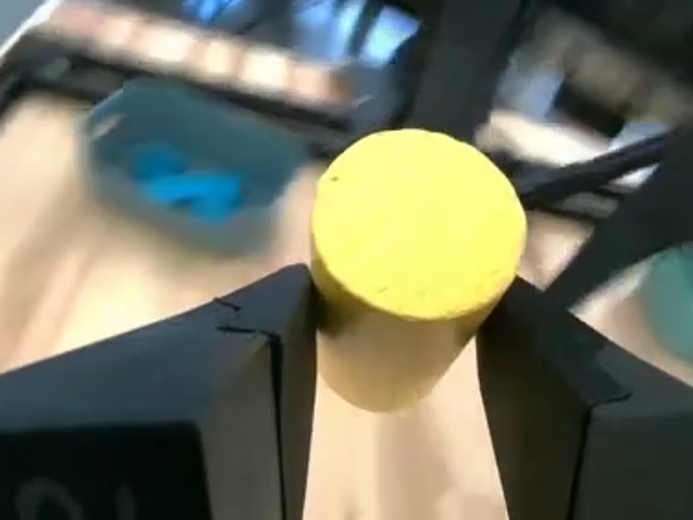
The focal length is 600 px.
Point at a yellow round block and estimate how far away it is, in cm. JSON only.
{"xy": [416, 208], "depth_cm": 8.2}
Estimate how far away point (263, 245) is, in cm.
46.9
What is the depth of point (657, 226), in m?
0.124
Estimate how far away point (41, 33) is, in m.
0.562
